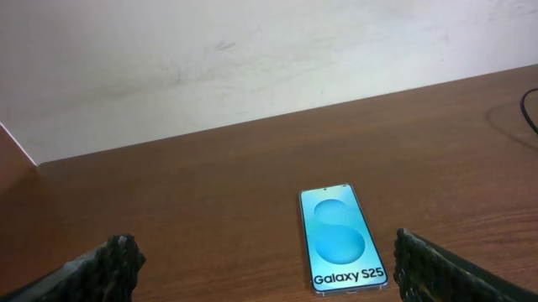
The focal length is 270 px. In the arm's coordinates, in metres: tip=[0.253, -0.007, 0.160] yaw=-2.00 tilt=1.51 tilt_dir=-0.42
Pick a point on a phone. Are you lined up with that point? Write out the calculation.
Phone: pixel (342, 239)
Where the gripper would land, going straight down: below the image
Error right in the image ≈ 0.049 m
Error up in the image ≈ 0.140 m
Image right, in the arm's axes = (cos(yaw), sin(yaw)) = (cos(-2.00), sin(-2.00)) = (-0.416, -0.909)
Image up, in the arm's axes = (-sin(yaw), cos(yaw)) = (0.909, -0.416)
Move = error right × image right + error up × image up = 0.049 × (-0.416, -0.909) + 0.140 × (0.909, -0.416) = (0.107, -0.103) m
Target = tip + move = (0.253, -0.007) + (0.107, -0.103) = (0.360, -0.110) m
Distance to move = √(0.107² + (-0.103)²) = 0.149 m
Lined up (within 0.02 m)? 0.149 ≥ 0.02, so no
